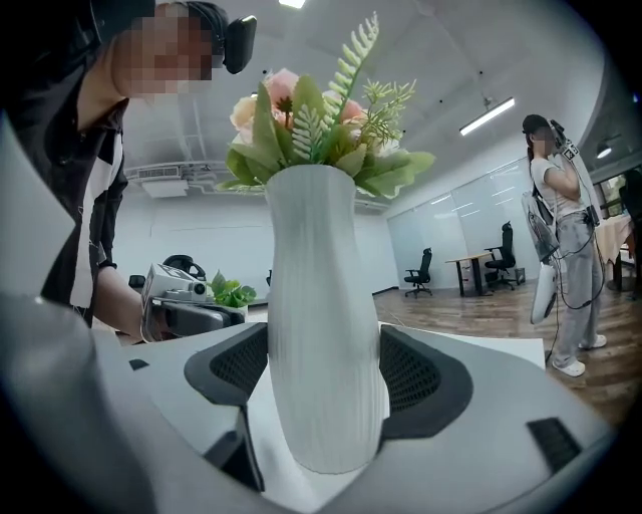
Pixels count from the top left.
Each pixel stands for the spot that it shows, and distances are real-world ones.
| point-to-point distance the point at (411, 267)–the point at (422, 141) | 3.45 m |
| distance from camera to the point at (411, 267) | 4.18 m |
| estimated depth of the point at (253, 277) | 3.00 m |
